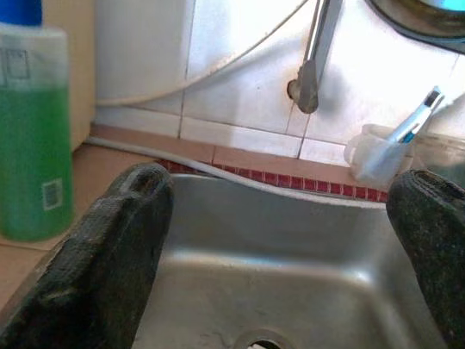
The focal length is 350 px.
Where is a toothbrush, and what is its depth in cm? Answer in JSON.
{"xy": [408, 127], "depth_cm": 47.4}
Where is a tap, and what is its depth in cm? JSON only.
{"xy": [311, 57], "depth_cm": 45.7}
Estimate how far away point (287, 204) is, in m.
0.484
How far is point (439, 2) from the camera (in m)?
0.402
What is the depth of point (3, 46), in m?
0.220
